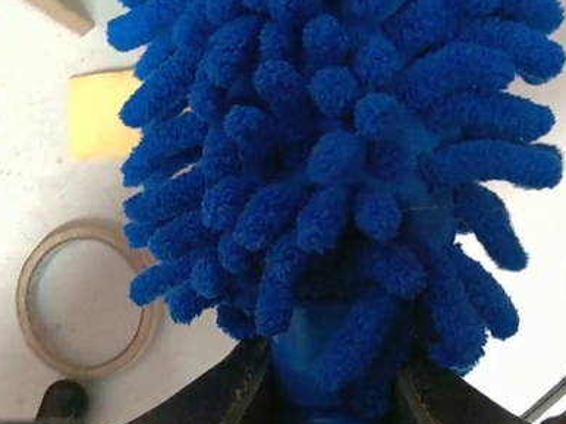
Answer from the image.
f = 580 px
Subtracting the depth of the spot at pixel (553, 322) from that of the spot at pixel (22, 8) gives 0.104 m.
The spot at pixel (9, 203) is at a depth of 0.386 m.
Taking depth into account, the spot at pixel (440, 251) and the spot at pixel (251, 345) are 0.044 m apart.
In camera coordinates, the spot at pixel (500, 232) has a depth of 0.116 m.
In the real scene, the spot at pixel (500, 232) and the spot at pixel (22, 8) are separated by 0.377 m, point to point.
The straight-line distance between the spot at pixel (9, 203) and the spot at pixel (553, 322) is 0.339 m.
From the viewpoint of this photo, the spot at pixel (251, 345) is 0.119 m away.
